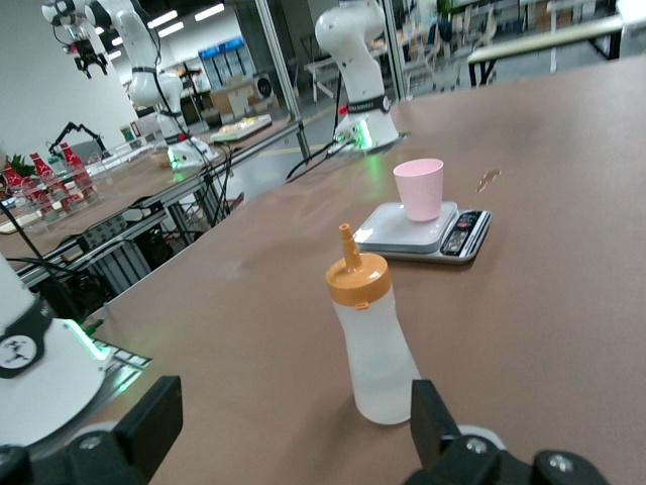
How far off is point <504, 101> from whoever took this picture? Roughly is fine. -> Maybe 1300 mm.
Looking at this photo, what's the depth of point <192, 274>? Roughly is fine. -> Point <192, 274> sits about 773 mm away.
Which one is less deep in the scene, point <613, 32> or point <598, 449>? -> That would be point <598, 449>.
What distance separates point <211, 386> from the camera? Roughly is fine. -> The depth is 481 mm.
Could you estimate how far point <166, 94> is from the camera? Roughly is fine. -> 1663 mm or so.
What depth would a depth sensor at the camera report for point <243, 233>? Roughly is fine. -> It's roughly 882 mm from the lens.
